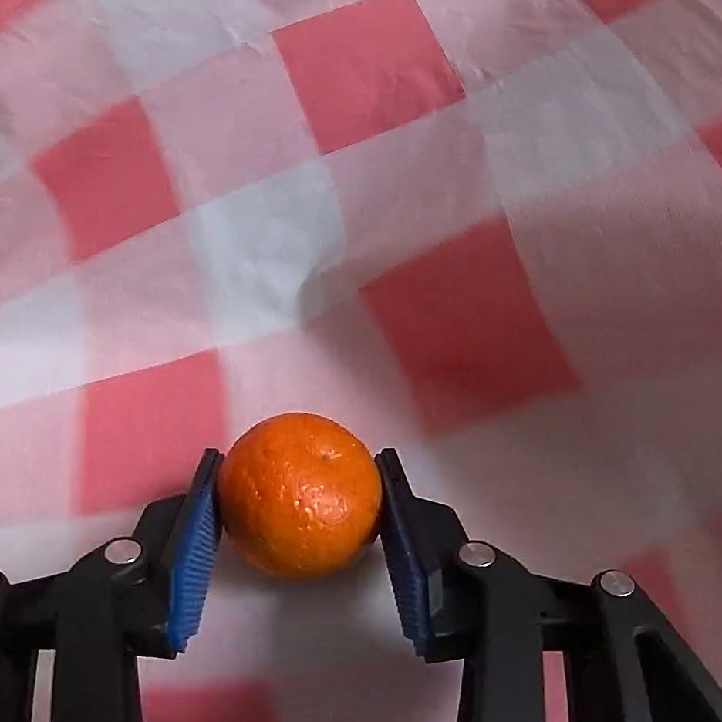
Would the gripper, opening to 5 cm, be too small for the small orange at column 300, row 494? No.
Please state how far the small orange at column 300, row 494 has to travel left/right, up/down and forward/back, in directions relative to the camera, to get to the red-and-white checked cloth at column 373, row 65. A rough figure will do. 3 cm right / 13 cm up / 5 cm forward.
